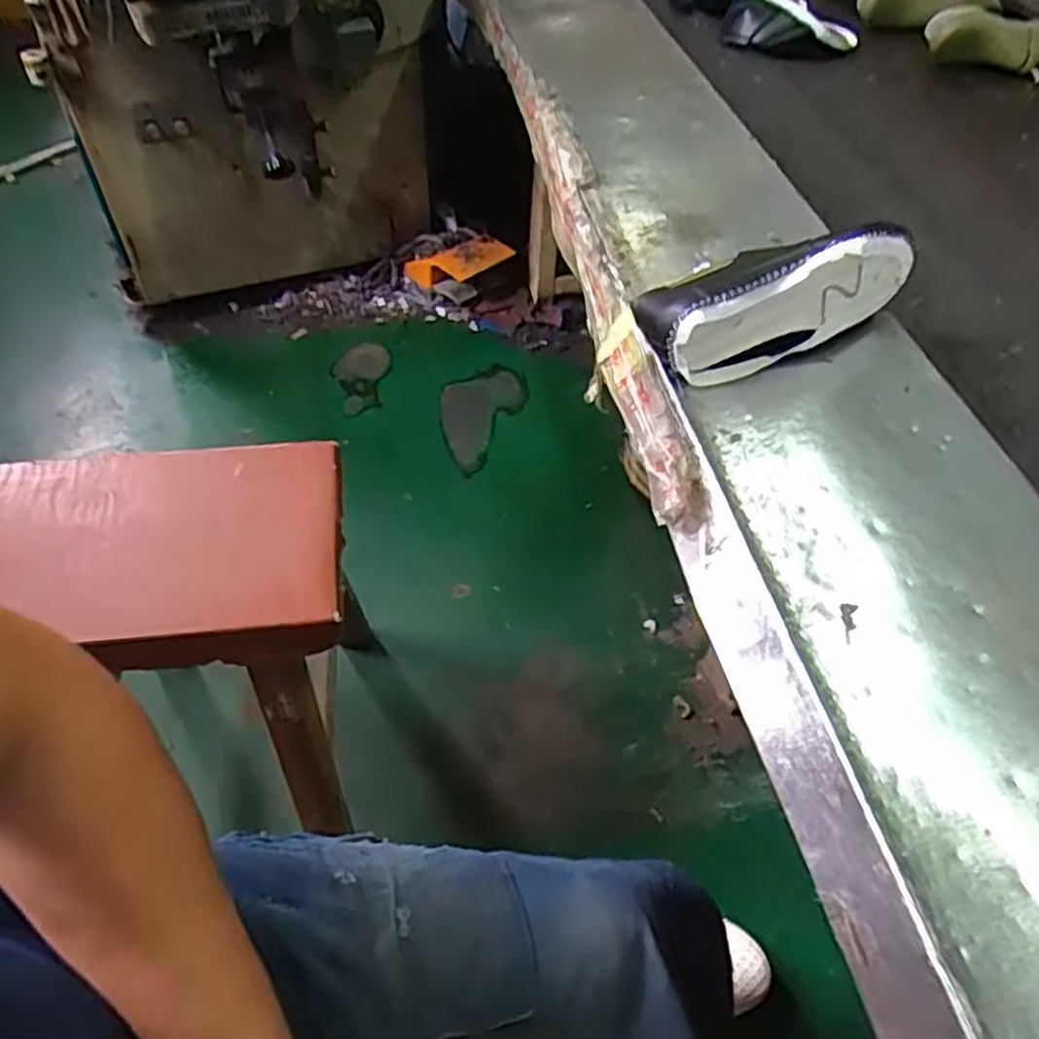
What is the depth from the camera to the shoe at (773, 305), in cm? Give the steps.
Opposite edges: (654, 351), (912, 241)
Real size across the line of sight ≈ 22.8 cm
Apparent size = √((912 − 654)² + (351 − 241)²) = 280 px
Focal length ≈ 760 px
Distance from the camera = focal length × real size / apparent size = 760 × 22.8 / 280 = 61.9 cm
